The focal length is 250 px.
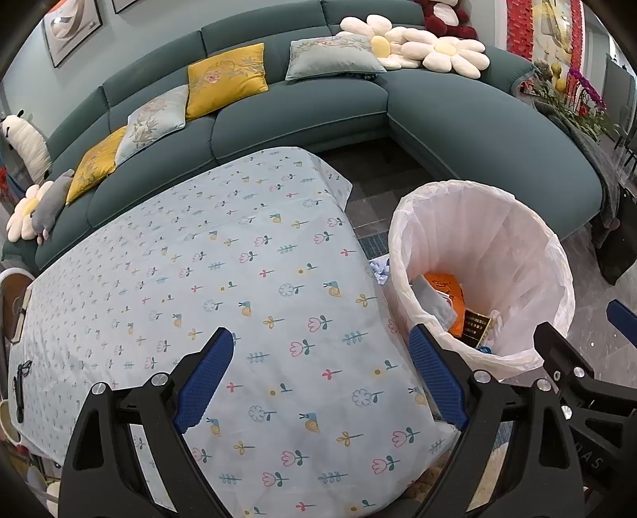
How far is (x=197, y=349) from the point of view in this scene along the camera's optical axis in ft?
0.77

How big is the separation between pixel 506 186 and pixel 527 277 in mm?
262

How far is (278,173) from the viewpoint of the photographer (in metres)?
0.40

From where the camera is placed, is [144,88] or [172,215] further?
[144,88]

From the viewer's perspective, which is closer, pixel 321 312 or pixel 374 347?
pixel 374 347

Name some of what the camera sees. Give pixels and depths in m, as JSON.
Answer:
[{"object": "white liner", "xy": [517, 222], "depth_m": 0.263}, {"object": "flowered tablecloth", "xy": [198, 279], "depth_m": 0.290}]

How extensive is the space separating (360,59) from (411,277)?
3.114ft

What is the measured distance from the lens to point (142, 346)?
24.1 centimetres

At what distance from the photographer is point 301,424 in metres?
0.18

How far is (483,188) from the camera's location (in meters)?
0.28

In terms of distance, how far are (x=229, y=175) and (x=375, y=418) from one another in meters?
0.45

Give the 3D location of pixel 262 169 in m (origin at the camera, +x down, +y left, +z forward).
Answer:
(-0.160, 0.103, 0.414)

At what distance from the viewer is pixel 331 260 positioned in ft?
0.90

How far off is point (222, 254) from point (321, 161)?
29.3 cm

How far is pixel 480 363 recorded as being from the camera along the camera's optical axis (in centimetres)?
15.7

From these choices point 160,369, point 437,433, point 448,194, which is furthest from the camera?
point 448,194

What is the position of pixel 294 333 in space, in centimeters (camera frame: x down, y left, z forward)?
(7.3, 2.4, 23.1)

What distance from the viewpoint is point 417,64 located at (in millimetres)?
914
